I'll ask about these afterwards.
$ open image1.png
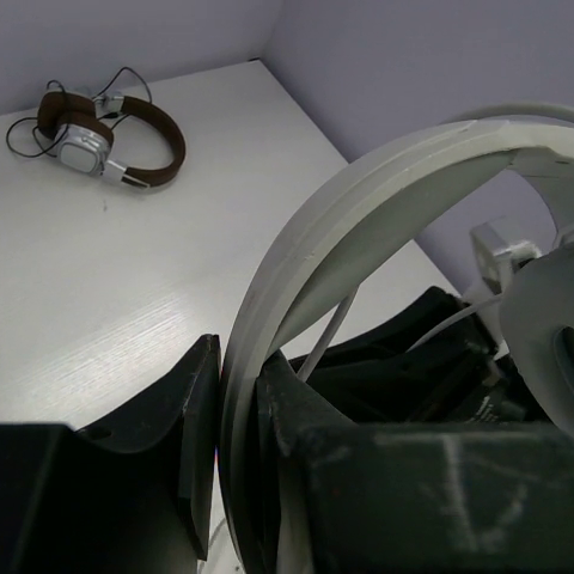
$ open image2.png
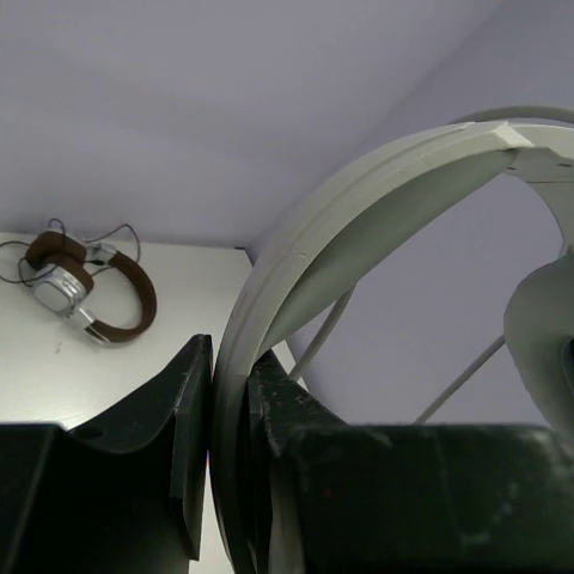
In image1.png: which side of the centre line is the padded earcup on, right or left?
right
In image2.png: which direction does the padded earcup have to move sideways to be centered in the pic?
right
